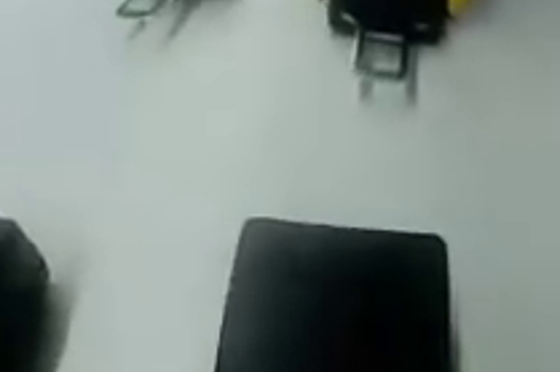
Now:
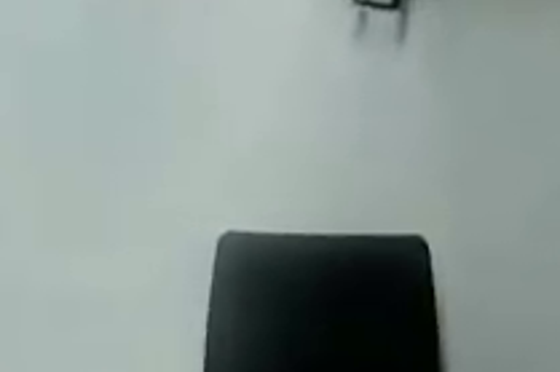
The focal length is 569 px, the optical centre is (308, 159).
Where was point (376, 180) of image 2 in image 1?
[77, 173]
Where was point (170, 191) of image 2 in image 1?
out of view
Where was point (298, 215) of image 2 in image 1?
[3, 200]
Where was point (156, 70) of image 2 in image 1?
out of view
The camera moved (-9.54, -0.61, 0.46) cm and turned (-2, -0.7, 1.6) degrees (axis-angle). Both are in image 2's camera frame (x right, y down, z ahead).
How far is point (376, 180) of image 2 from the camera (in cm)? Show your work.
Same point in image 1: (77, 173)
Lens distortion: too large to triangulate
Depth by eye ≈ 17.4 cm
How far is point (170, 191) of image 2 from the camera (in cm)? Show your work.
Same point in image 1: out of view, so can't triangulate
Depth by eye ≈ 17.1 cm
